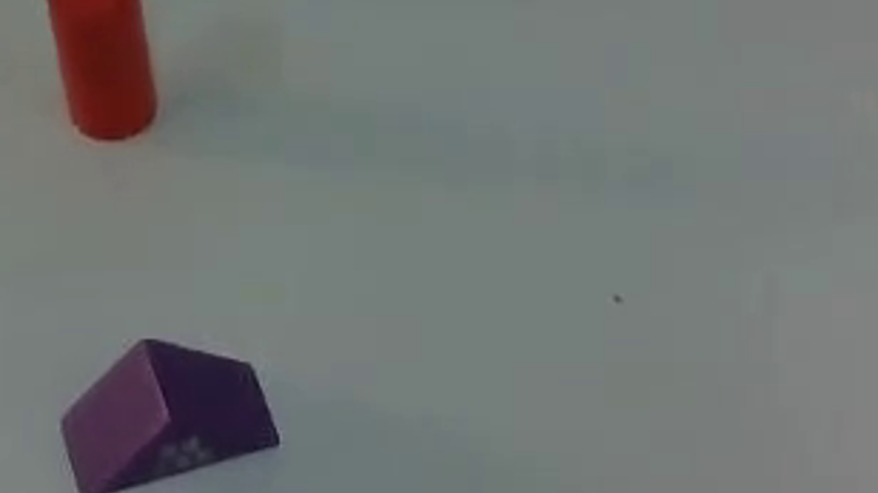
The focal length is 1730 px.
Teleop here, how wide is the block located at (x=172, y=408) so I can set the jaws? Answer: 3.9 centimetres.
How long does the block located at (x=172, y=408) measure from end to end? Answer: 5.8 centimetres.
